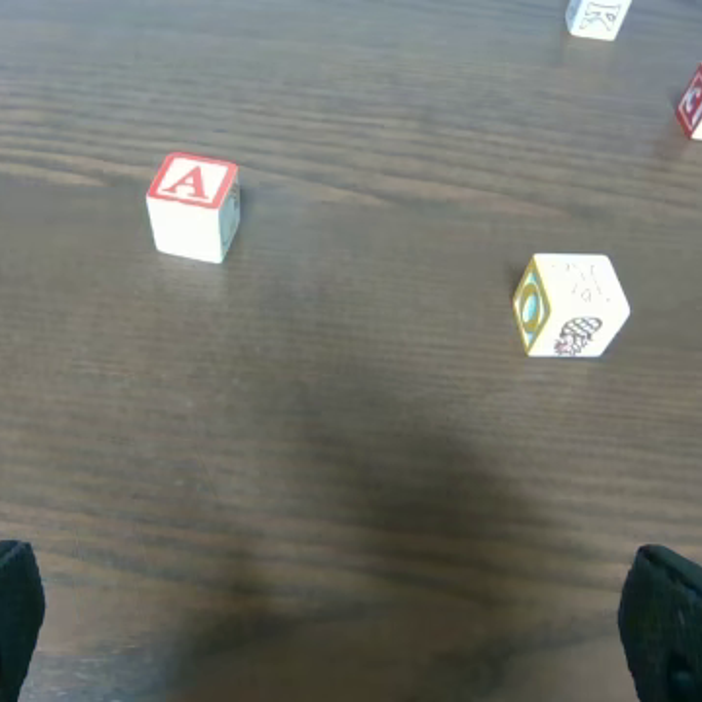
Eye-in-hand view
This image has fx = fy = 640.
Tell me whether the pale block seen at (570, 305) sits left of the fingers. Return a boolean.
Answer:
False
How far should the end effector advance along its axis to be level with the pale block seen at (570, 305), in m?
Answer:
Only counting the approach direction, the pale block seen at (570, 305) is forward of the fingertip plane by 0.144 m.
